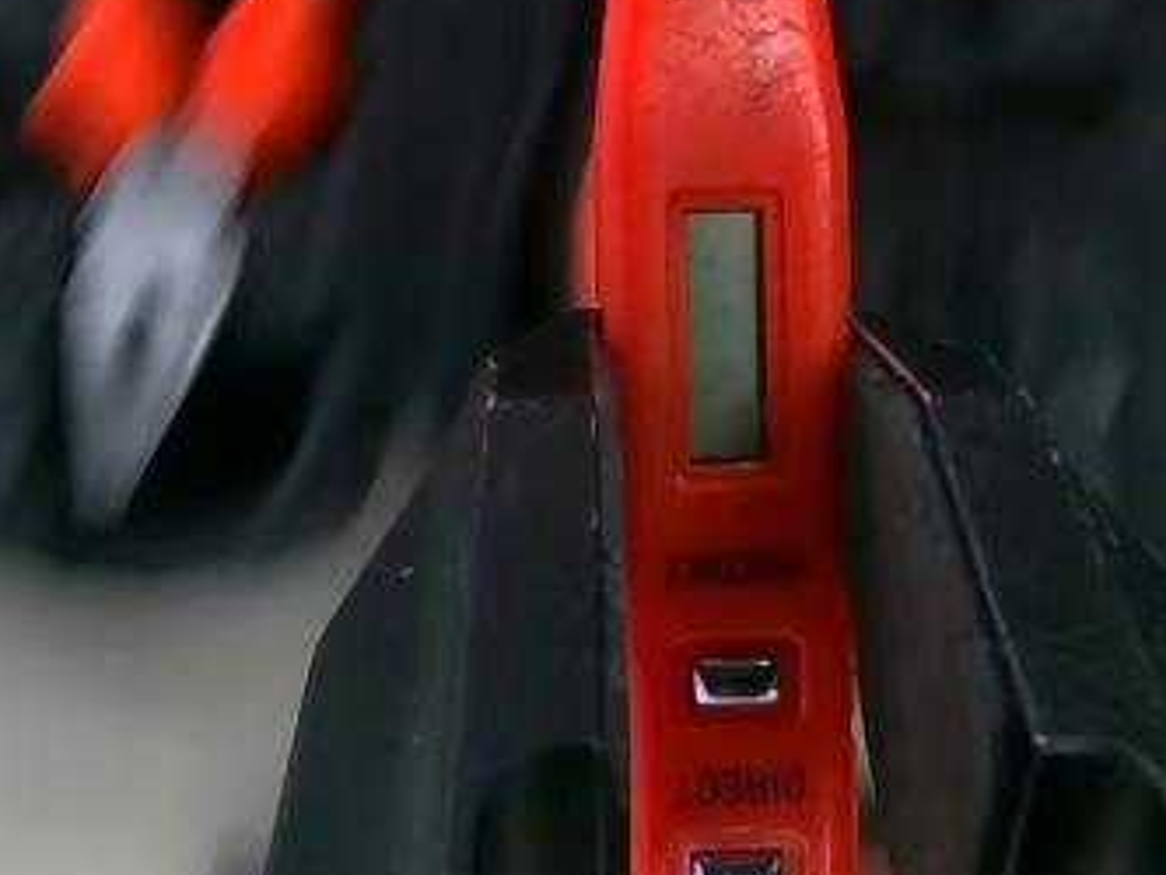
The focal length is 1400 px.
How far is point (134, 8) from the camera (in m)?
0.196
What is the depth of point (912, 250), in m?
0.184
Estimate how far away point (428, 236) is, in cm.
18.0
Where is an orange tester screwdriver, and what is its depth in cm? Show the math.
Position in the image: (723, 169)
Endpoints: (589, 207), (844, 204)
Size in the image = sqrt((844 - 589)**2 + (207 - 204)**2) = 255 px
Physical size ~ 1.7 cm
Distance = focal length * physical size / size in the image = 1400 * 1.7 / 255 = 9.3 cm
